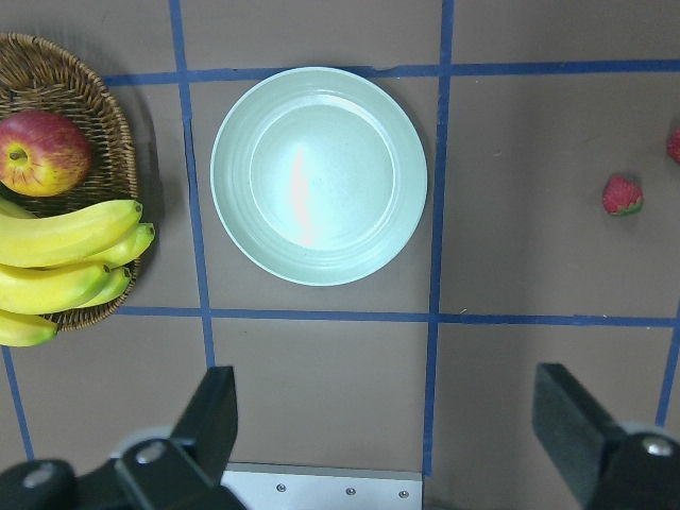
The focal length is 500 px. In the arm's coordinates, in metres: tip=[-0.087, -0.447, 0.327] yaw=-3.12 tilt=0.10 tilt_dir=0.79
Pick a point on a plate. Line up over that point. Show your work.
Plate: at (320, 169)
Spot straight below the gripper: (392, 202)
Error right in the picture: about -0.067 m
Error up in the picture: about 0.030 m
Picture right, in the arm's axes = (cos(yaw), sin(yaw)) = (cos(-3.12), sin(-3.12)) = (-1.000, -0.022)
Picture up, in the arm's axes = (-sin(yaw), cos(yaw)) = (0.022, -1.000)
Move = error right * picture right + error up * picture up = -0.067 * (-1.000, -0.022) + 0.030 * (0.022, -1.000) = (0.068, -0.029) m
Goal = tip + move = (-0.087, -0.447) + (0.068, -0.029) = (-0.019, -0.476) m
Length of the move = sqrt(0.068^2 + (-0.029)^2) = 0.074 m
Already lined up (within 0.02 m)? 0.074 >= 0.02, so no
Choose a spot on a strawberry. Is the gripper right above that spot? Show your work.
Strawberry: at (622, 197)
Spot straight below the gripper: (392, 202)
Error right in the picture: about 0.199 m
Error up in the picture: about 0.006 m
Picture right, in the arm's axes = (cos(yaw), sin(yaw)) = (cos(-3.12), sin(-3.12)) = (-1.000, -0.022)
Picture up, in the arm's axes = (-sin(yaw), cos(yaw)) = (0.022, -1.000)
Move = error right * picture right + error up * picture up = 0.199 * (-1.000, -0.022) + 0.006 * (0.022, -1.000) = (-0.199, -0.010) m
Goal = tip + move = (-0.087, -0.447) + (-0.199, -0.010) = (-0.286, -0.457) m
Length of the move = sqrt((-0.199)^2 + (-0.010)^2) = 0.199 m
Lined up (within 0.02 m)? 0.199 >= 0.02, so no
